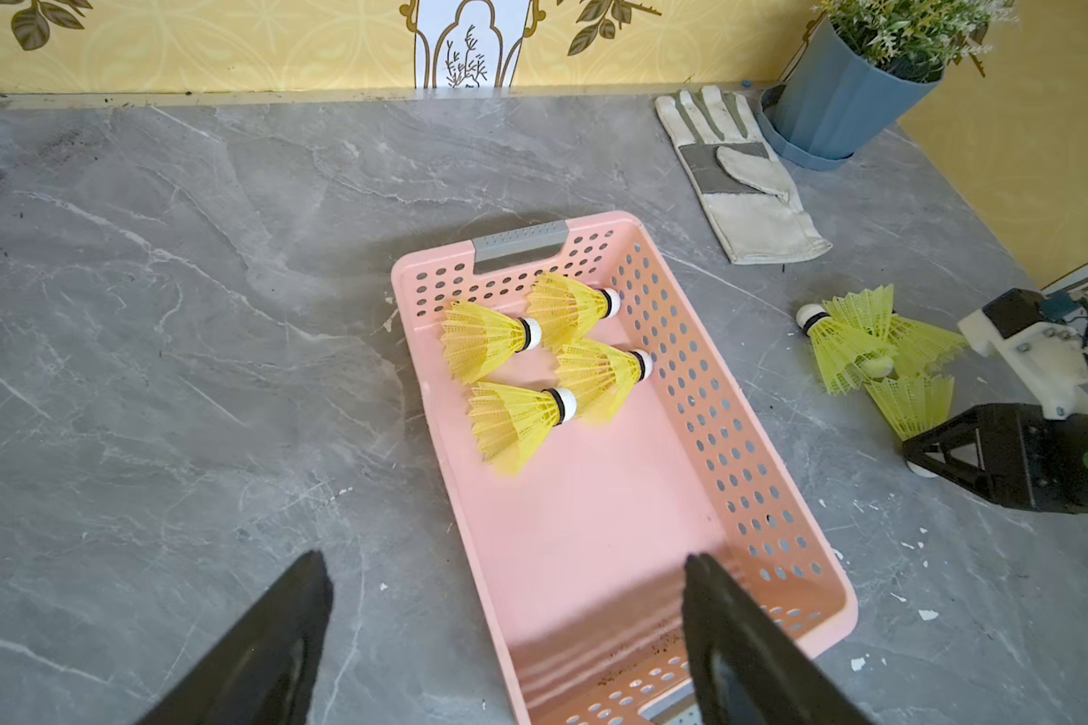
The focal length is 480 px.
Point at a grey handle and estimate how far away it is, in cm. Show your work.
Pixel: (519, 246)
Edge pixels: (475, 257), (568, 234)
Apparent size = √((568 - 475)² + (257 - 234)²) = 96 px
Actual size ≈ 7.7 cm
Depth = focal length × actual size / apparent size = 480 × 7.7 / 96 = 38.5 cm
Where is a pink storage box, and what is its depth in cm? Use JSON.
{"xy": [653, 487], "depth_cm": 37.5}
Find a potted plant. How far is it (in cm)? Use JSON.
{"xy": [905, 11], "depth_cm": 48.1}
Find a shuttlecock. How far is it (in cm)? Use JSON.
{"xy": [515, 416], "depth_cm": 32.9}
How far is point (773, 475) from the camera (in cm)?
31.9
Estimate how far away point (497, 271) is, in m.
0.383
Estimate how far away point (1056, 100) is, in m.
0.586
